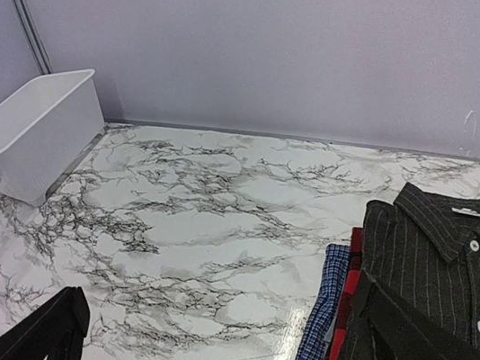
lateral/vertical alignment correction for the blue checked shirt @ (312, 350)
In centimetres, please. 11.4 cm to the right, 24.3 cm down
State the lateral offset of the black pinstripe shirt @ (440, 256) with respect to the gripper tips. In centimetres, please. 20.8 cm to the right
Where along the depth axis is the black pinstripe shirt @ (440, 256), counting from the camera? In centimetres, please. 21.8 cm
Please report the distance between the lens and the blue checked shirt @ (312, 350). In centimetres, please. 28.9 cm
